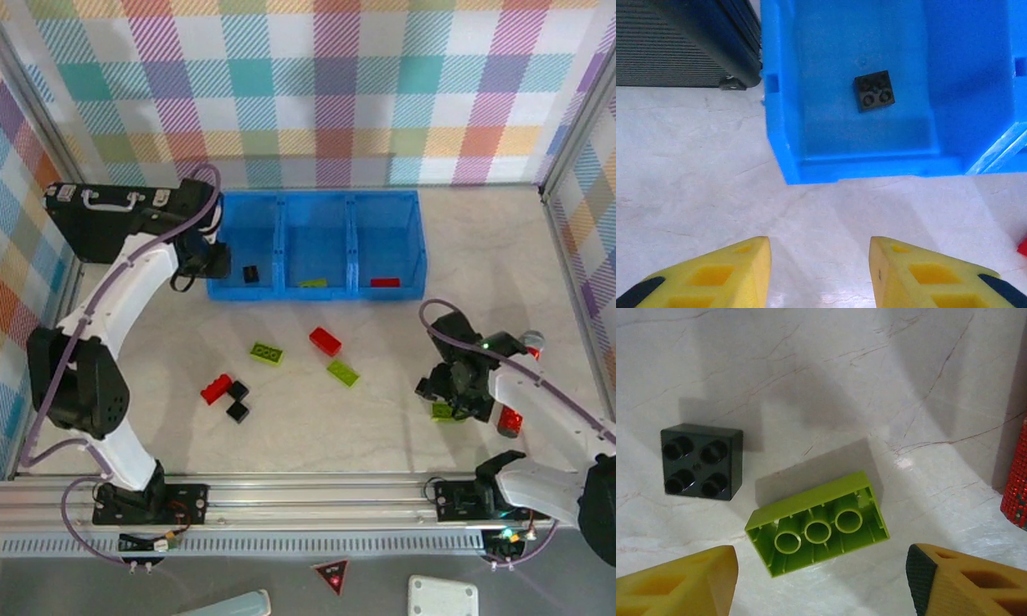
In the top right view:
1. Would the tool's pointing direction hit within 29 millimeters of the black lego seen at (874,90)? (yes/no)
No
2. Forward gap along the gripper's pointing direction between gripper tips and the black lego seen at (874,90) in millimetres?
Depth-wise, along the approach, the black lego seen at (874,90) lies in front of the fingers by 166 millimeters.
